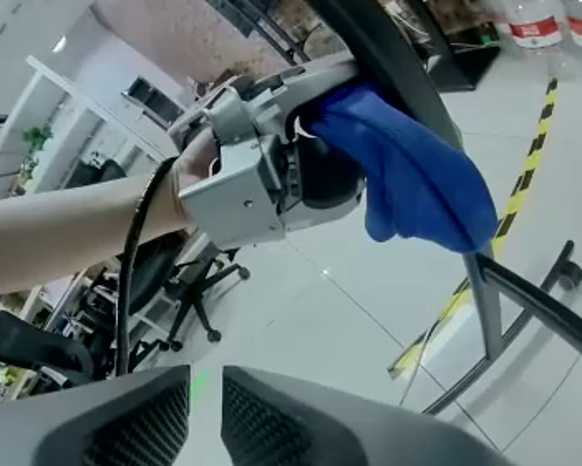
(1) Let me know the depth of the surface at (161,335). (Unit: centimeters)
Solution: approximately 140.1 centimeters
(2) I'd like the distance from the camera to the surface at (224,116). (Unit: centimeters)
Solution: approximately 18.0 centimeters
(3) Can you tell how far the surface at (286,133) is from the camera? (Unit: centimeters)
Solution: approximately 19.9 centimeters
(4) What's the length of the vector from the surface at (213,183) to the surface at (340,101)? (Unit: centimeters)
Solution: approximately 10.9 centimeters
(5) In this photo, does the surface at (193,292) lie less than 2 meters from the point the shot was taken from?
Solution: yes
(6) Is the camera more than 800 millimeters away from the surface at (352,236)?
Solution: yes
